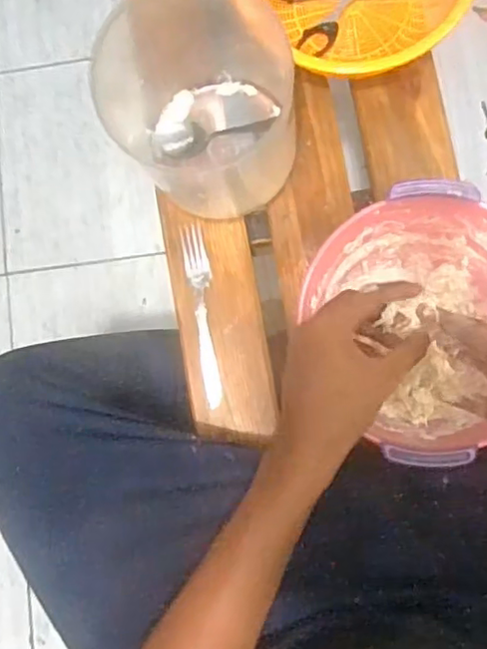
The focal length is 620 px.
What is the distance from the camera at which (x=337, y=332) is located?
41.6cm

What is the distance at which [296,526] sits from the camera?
0.411 m

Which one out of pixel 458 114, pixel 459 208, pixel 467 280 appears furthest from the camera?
pixel 458 114

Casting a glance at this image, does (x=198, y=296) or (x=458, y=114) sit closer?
(x=198, y=296)

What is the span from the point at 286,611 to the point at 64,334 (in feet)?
2.654

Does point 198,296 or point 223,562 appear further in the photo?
point 198,296

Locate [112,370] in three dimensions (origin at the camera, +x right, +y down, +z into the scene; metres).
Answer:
(-0.134, 0.047, 0.639)

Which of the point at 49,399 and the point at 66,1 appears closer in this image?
the point at 49,399

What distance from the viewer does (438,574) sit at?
0.456m

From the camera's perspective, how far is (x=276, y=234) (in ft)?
1.997

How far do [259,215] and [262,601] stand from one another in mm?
367

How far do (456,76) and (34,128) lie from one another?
2.547 ft

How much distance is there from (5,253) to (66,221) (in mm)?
130

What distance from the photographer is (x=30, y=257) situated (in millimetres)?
1165

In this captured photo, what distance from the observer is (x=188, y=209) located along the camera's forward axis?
607 mm

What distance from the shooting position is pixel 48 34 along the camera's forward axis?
1.224m

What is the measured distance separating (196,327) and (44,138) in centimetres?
74.8

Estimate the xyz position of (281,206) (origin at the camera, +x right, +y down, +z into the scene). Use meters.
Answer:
(0.038, -0.115, 0.609)

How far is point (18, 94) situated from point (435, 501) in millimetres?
1071

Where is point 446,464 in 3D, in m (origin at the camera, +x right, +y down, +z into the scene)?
(0.156, 0.108, 0.468)

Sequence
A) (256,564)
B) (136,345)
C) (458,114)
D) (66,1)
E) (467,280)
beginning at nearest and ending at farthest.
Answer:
1. (256,564)
2. (467,280)
3. (136,345)
4. (458,114)
5. (66,1)

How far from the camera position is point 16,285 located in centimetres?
116.7

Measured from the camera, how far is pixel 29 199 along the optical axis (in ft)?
3.875
